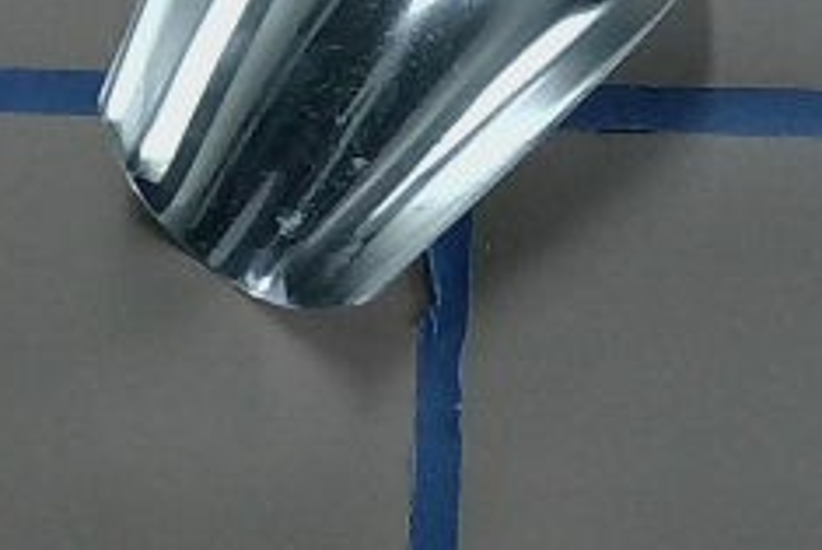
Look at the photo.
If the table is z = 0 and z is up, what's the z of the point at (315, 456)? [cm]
0.0 cm.
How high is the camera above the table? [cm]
34.2 cm.
